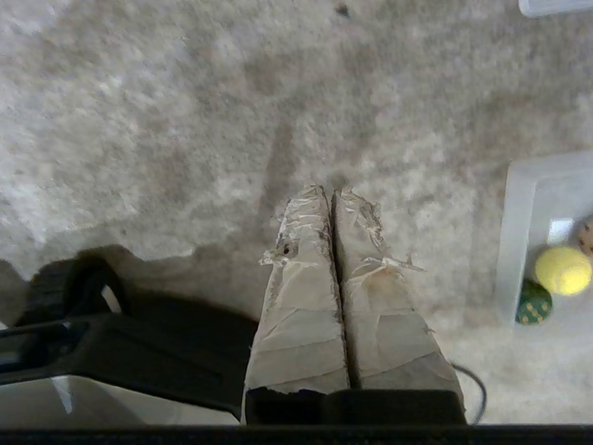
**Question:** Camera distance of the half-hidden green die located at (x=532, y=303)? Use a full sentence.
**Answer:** The estimated depth of the half-hidden green die located at (x=532, y=303) from the camera is 56.4 centimetres.

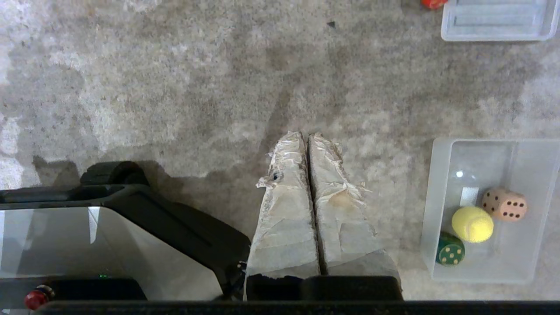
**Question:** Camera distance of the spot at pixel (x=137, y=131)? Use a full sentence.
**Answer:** The estimated depth of the spot at pixel (x=137, y=131) from the camera is 56.4 centimetres.

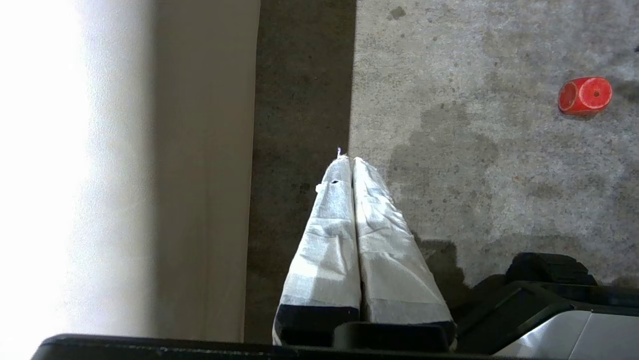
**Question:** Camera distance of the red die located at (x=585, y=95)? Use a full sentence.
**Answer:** The estimated depth of the red die located at (x=585, y=95) from the camera is 49.0 centimetres.

